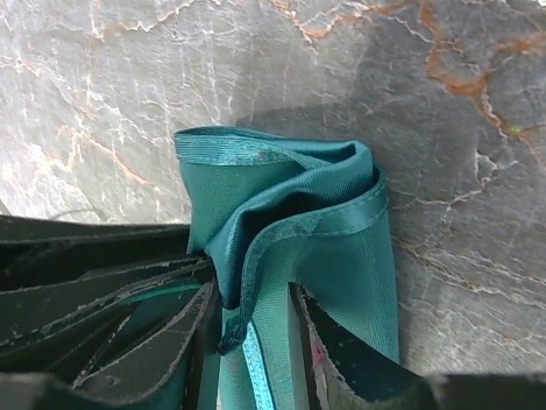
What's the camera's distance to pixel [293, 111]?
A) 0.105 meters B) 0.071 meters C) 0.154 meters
C)
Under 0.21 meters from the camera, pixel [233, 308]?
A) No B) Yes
B)
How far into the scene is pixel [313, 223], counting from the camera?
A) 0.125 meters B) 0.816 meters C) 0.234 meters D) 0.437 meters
A)
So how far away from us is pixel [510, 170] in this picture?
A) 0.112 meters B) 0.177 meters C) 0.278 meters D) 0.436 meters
A)
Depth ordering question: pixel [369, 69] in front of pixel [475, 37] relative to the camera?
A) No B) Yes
A)
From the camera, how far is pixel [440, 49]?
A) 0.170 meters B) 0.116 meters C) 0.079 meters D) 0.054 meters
B)
